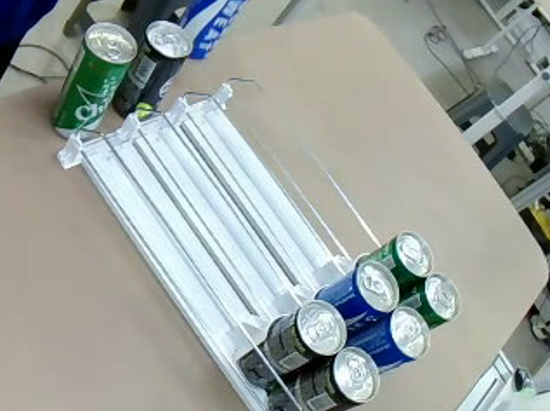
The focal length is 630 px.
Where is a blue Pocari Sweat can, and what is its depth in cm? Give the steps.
Pixel: (365, 293)
Opposite edges: (341, 311), (393, 274)
Size in the image = √((393 − 341)² + (311 − 274)²) = 64 px
Actual size ≈ 6.3 cm
Depth = focal length × actual size / size in the image = 630 × 6.3 / 64 = 62.0 cm
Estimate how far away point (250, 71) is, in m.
0.84
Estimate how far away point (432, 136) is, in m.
1.01
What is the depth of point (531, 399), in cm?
97.5
